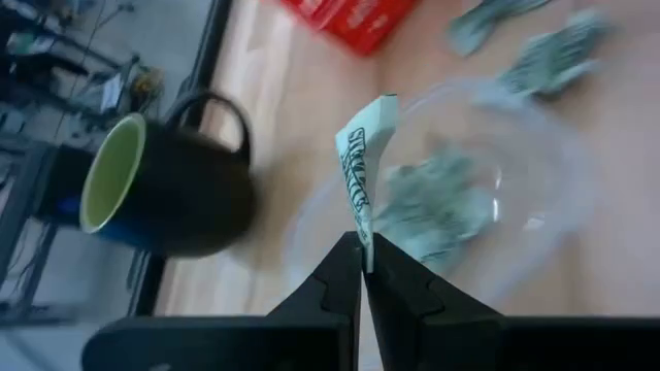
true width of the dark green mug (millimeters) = 120
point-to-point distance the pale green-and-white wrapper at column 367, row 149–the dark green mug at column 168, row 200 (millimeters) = 167
